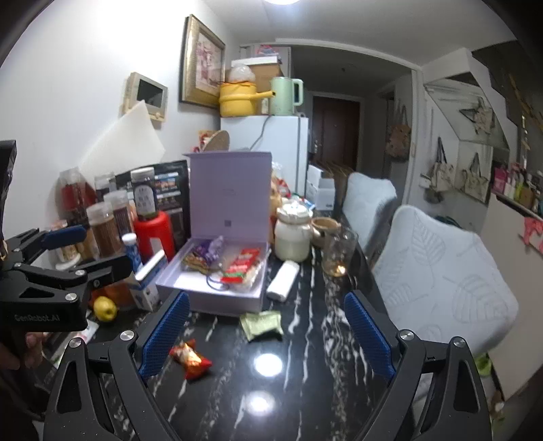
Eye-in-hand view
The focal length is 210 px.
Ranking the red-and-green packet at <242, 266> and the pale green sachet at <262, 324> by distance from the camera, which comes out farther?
That's the red-and-green packet.
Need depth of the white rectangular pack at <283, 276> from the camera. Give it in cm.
Approximately 48.0 centimeters.
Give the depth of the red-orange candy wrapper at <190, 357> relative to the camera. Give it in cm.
Close to 26.5 centimeters.
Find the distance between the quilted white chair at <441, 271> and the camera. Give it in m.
That's 0.325 meters.
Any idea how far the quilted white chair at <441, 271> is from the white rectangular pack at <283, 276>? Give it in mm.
Approximately 368 millimeters.
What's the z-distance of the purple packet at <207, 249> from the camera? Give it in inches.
Close to 21.2 inches.
